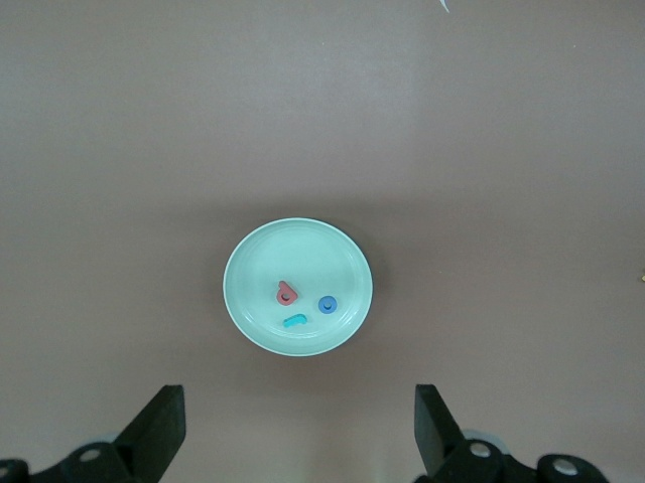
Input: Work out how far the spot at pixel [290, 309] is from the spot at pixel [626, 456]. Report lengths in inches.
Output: The 3D distance between the spot at pixel [290, 309] and the spot at pixel [626, 456] comes to 23.8in.
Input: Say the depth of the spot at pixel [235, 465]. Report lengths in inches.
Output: Measured from the camera, the spot at pixel [235, 465] is 24.8in away.
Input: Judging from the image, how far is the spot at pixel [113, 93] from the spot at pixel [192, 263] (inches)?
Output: In the real scene, the spot at pixel [113, 93] and the spot at pixel [192, 263] are separated by 9.2in, point to point.
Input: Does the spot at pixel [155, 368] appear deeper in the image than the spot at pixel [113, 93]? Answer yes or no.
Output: yes
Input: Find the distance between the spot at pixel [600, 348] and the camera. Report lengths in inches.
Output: The spot at pixel [600, 348] is at a depth of 22.9in.
